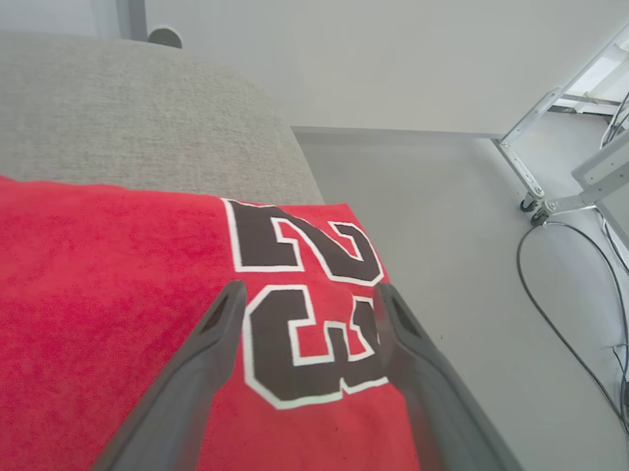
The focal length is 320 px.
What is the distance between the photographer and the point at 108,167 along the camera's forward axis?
183 millimetres

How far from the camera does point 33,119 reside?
185 millimetres

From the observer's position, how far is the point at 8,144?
170 millimetres

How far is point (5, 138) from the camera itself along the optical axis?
172 millimetres

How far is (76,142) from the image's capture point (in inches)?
7.32

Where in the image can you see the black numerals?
(252, 229)

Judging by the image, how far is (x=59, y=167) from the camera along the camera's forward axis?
6.85 inches

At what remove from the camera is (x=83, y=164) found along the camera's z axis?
0.588 feet
